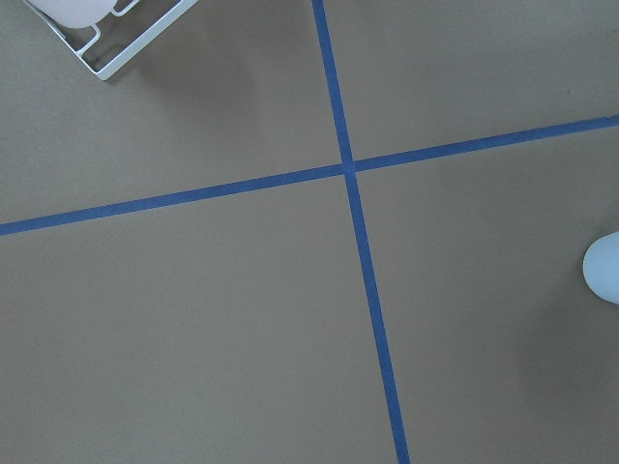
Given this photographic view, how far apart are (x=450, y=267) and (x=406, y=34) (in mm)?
213

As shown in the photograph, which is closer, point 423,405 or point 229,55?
point 423,405

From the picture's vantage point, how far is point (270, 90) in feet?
1.333

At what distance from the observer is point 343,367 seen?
388mm

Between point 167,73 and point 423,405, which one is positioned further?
point 167,73

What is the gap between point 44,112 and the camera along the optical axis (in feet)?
1.348

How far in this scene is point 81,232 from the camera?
0.402m

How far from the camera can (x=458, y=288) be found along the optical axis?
1.280ft

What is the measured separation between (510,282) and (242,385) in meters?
0.248

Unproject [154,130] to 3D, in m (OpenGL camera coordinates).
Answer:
(-0.141, 0.094, -0.407)

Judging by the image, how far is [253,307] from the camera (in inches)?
15.50

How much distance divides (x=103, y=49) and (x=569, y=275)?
46.1 centimetres

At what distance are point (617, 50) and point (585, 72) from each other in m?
0.036

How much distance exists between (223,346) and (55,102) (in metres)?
0.270

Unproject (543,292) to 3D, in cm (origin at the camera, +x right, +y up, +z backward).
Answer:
(20.1, -5.0, -38.8)

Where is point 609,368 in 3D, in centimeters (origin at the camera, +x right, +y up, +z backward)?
(25.6, -11.5, -38.2)

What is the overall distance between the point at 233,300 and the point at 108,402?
140mm

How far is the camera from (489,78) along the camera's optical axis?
1.316 feet

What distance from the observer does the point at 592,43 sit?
40.1cm

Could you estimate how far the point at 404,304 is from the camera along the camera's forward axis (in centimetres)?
39.1
